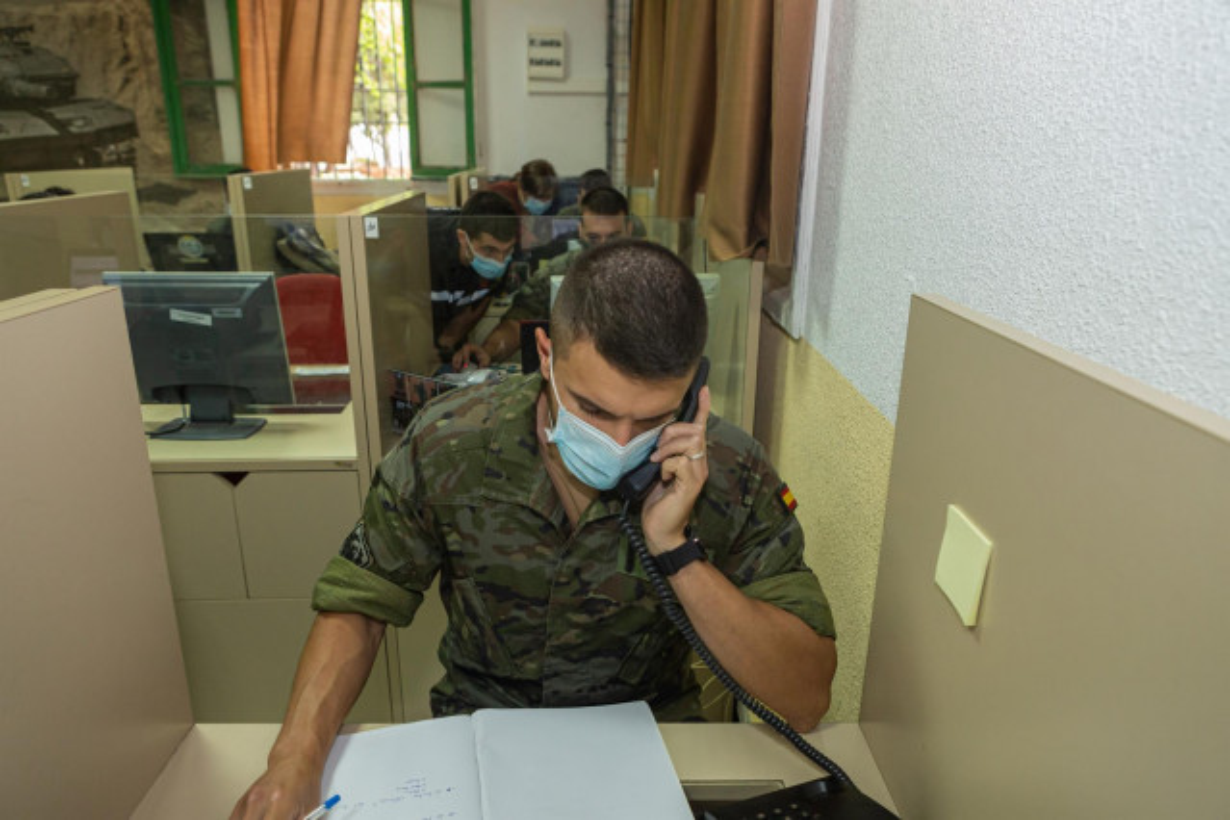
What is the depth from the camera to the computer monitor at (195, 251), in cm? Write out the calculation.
Edges: (147, 251), (235, 251)
Actual size across the line of sight ≈ 33.2 cm
Size in pixels = 235 - 147 = 88 px
Focal length ≈ 810 px
Depth = focal length × actual size / size in pixels = 810 × 33.2 / 88 = 305.6 cm
